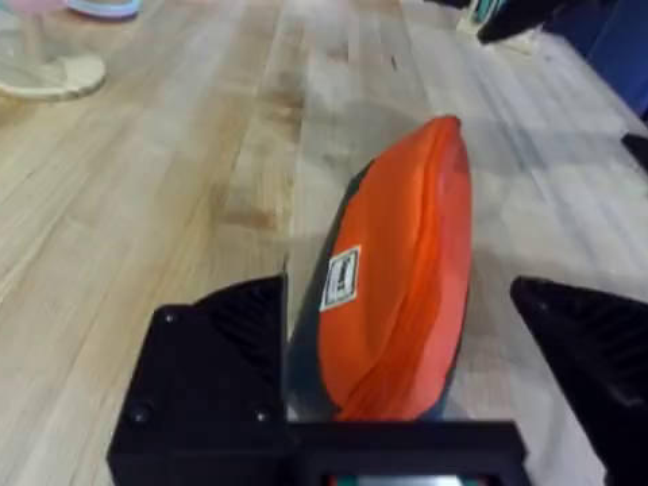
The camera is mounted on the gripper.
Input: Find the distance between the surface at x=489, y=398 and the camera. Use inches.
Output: It's about 10.7 in away.
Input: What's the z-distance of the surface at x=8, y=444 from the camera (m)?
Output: That's 0.188 m.
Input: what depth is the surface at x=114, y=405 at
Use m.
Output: Depth: 0.212 m.
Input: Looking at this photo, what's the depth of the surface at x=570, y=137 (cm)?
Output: It's about 58.1 cm away.
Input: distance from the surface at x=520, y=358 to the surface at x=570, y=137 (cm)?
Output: 37.4 cm
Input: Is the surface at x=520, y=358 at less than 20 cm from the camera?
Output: Nope.
